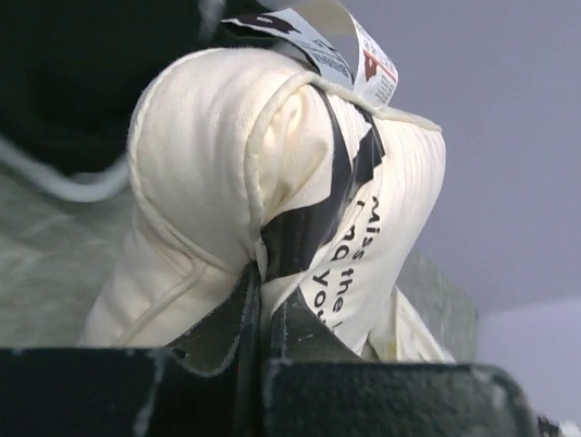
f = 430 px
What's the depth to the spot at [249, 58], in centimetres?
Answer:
Approximately 12.5 centimetres.
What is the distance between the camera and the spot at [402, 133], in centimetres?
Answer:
Approximately 19.6 centimetres.
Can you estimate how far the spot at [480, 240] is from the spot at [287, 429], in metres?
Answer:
Approximately 0.893 metres.
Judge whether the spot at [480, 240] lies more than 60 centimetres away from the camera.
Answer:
Yes.
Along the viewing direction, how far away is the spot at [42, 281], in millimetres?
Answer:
Approximately 393 millimetres.
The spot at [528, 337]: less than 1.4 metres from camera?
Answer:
Yes.
